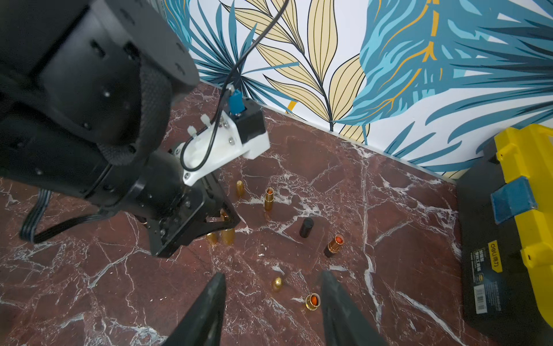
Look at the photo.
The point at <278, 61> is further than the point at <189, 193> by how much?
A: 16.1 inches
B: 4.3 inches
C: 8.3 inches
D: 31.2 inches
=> A
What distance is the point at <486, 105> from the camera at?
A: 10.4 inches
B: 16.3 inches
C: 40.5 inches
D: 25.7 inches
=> B
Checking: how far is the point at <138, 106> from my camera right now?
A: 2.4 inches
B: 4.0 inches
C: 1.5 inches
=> B
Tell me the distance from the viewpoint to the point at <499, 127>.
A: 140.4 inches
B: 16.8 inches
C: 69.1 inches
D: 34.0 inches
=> B
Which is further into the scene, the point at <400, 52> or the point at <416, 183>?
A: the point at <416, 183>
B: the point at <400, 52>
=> A
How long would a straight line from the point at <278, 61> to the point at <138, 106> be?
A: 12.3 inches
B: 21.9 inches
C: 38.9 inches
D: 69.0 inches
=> B
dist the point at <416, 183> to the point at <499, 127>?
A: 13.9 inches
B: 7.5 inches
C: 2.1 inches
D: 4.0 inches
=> B
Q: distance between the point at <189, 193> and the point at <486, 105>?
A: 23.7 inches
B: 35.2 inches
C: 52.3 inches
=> A
